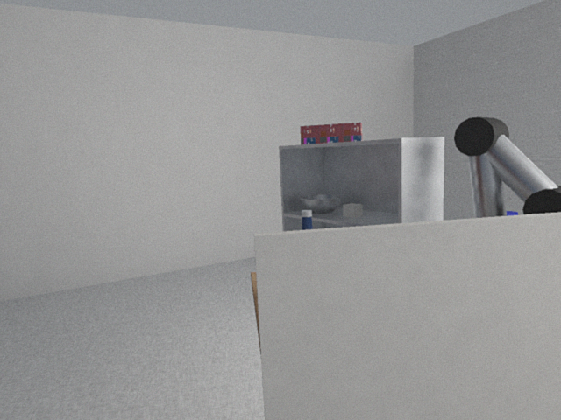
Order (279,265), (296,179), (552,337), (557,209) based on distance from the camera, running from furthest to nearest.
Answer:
(296,179) → (557,209) → (552,337) → (279,265)

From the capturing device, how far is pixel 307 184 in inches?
57.98

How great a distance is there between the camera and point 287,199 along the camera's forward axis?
4.638ft

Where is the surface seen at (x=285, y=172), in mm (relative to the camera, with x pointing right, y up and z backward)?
(17, 135, -1398)

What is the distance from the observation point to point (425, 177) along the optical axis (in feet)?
3.58

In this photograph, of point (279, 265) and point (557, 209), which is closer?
point (279, 265)

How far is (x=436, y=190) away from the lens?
1137mm

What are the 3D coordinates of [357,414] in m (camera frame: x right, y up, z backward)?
(0.131, -0.350, -0.660)

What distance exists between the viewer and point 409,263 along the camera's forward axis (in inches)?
24.87

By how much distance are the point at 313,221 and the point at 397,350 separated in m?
0.88

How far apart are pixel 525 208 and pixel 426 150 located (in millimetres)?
293

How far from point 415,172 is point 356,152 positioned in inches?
14.50

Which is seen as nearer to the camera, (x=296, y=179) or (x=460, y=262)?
(x=460, y=262)

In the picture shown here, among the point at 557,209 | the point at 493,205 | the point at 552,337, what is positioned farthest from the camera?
the point at 493,205

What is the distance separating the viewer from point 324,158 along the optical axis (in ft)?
4.97

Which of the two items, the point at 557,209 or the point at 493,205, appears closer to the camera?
the point at 557,209

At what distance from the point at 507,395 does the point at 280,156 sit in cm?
95.6

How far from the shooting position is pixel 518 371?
68.5 cm

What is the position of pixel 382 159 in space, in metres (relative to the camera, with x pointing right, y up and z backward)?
(0.347, 0.171, -1.312)

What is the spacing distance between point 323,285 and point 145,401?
1.70 meters

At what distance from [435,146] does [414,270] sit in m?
0.60

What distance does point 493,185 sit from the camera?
3.185ft

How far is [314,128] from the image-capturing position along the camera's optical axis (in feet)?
4.32
